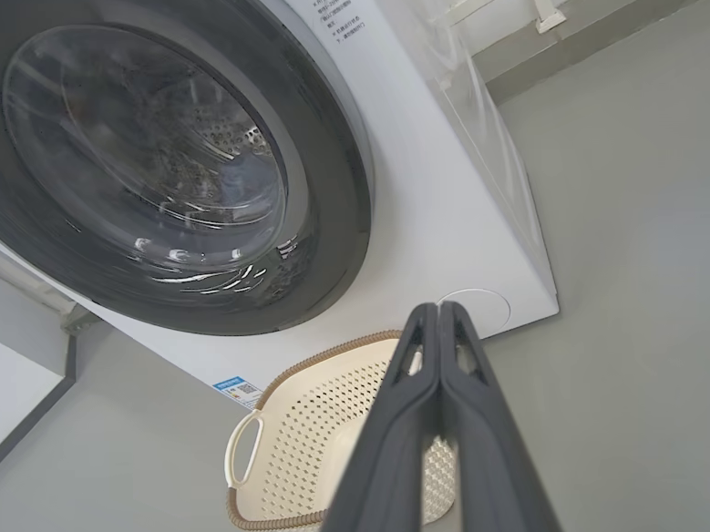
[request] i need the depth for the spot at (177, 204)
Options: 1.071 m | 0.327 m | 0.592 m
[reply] 0.592 m
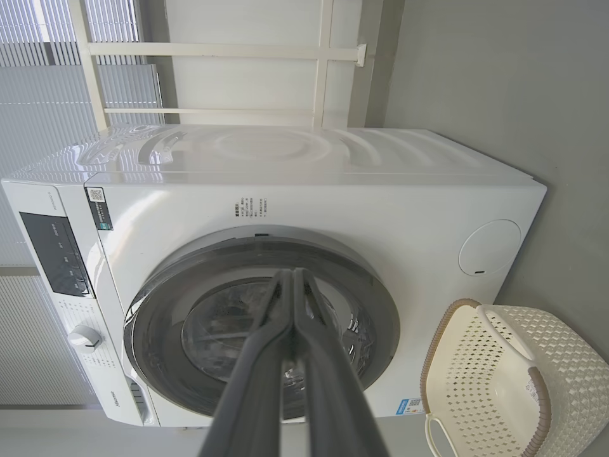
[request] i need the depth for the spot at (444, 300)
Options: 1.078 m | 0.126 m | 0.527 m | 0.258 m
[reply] 0.527 m
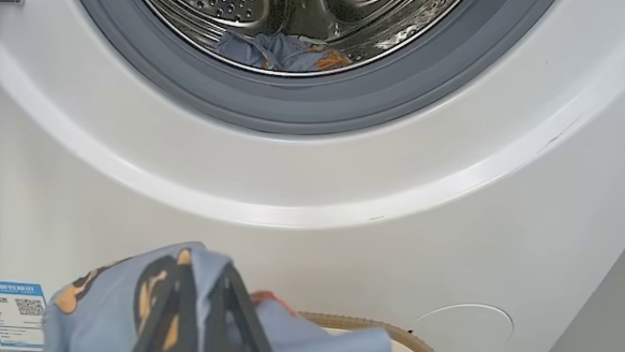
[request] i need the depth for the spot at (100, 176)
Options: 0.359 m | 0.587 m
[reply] 0.359 m
